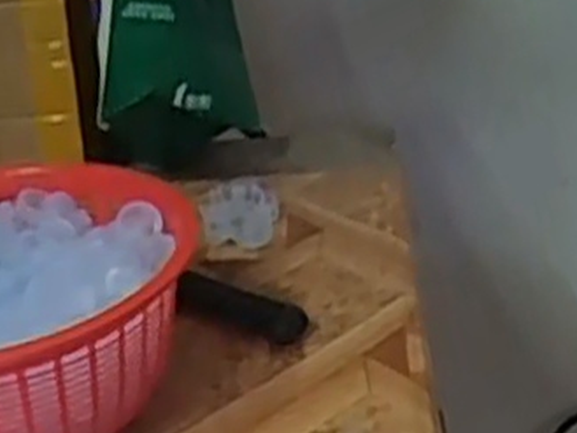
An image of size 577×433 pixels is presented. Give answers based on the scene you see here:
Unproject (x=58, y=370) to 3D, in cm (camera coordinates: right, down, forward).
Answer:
(-9.0, 6.0, 46.7)

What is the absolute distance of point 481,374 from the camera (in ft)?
4.64

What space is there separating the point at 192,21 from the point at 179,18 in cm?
2.9

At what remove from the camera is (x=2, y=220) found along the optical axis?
601mm

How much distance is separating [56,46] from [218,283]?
239mm

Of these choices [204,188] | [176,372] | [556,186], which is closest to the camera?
[176,372]

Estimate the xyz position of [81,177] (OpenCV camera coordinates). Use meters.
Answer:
(-0.108, -0.020, 0.624)

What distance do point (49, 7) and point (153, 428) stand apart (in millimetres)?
359

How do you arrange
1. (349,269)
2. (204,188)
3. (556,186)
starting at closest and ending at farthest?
(349,269), (204,188), (556,186)

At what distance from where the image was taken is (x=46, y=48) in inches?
31.50

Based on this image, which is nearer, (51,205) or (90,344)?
(90,344)

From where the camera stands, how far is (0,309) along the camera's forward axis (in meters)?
0.53

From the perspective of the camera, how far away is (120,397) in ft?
1.66

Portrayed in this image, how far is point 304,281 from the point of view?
0.65m

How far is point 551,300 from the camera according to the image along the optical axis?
4.571ft

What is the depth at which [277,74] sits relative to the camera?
120.9 centimetres

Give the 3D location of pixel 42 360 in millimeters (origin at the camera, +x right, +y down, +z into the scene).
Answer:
(-94, 55, 458)

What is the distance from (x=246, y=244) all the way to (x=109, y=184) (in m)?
0.11

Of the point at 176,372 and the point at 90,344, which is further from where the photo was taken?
the point at 176,372

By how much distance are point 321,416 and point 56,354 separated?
12.8cm

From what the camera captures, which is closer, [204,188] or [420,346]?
[420,346]

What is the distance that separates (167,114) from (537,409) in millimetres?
830

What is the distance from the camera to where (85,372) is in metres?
0.47
